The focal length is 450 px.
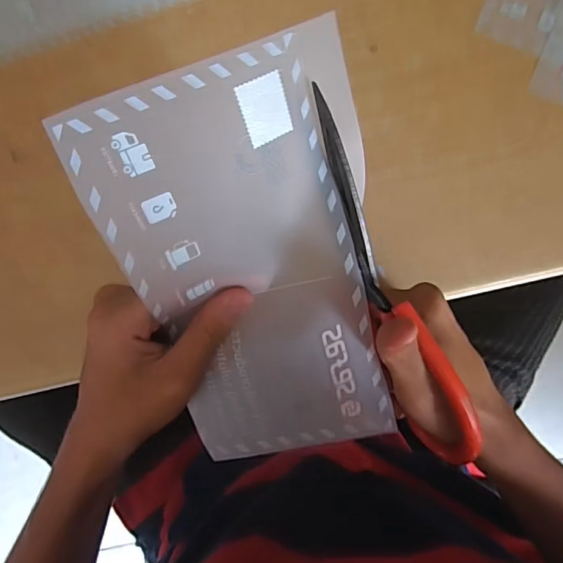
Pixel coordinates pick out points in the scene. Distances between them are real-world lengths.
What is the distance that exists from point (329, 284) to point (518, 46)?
0.25 metres

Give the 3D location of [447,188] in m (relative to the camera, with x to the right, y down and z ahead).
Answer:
(0.119, -0.069, 0.331)

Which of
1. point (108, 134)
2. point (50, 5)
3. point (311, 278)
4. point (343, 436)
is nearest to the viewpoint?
point (108, 134)

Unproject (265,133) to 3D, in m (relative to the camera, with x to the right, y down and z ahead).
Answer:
(-0.008, -0.066, 0.196)

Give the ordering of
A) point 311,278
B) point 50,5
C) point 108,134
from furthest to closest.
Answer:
point 50,5 > point 311,278 > point 108,134

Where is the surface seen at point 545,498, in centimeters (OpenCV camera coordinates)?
(14.6, 11.9, 27.8)

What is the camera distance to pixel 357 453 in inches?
15.02

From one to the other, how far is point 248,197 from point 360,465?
0.823 feet

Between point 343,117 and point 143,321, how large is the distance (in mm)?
136

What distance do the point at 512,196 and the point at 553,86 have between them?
0.09m

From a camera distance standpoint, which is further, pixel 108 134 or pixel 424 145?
pixel 424 145

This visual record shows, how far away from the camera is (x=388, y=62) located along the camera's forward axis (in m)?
0.33

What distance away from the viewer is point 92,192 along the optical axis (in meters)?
0.18

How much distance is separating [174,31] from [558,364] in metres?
1.15

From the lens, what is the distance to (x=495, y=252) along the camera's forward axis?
0.33 meters

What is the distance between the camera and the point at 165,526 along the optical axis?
481 mm

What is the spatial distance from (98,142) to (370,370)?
17.3 cm

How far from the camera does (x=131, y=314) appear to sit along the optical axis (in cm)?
21.5

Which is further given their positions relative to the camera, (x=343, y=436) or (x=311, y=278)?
(x=343, y=436)

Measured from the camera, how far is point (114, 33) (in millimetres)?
330

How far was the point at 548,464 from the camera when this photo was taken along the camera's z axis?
281 mm

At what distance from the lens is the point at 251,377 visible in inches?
9.83

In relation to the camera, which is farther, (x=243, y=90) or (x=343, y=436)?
(x=343, y=436)
